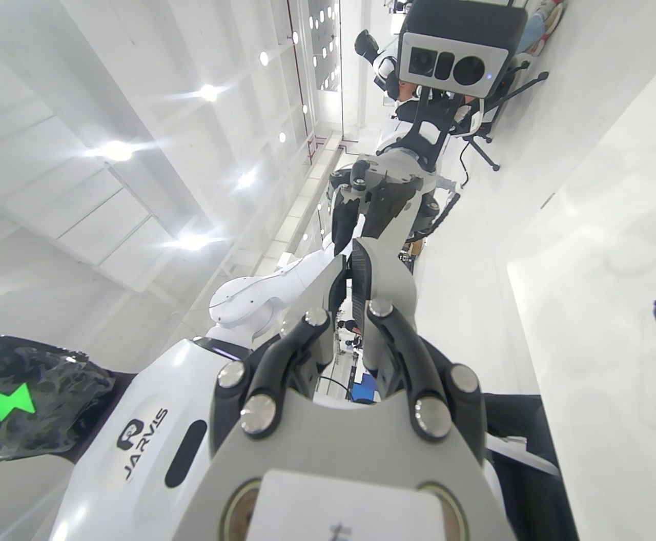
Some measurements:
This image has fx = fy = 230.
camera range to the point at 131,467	0.28 metres
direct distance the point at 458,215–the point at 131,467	3.20 metres
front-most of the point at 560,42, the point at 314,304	the point at 314,304
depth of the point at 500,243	1.81 metres
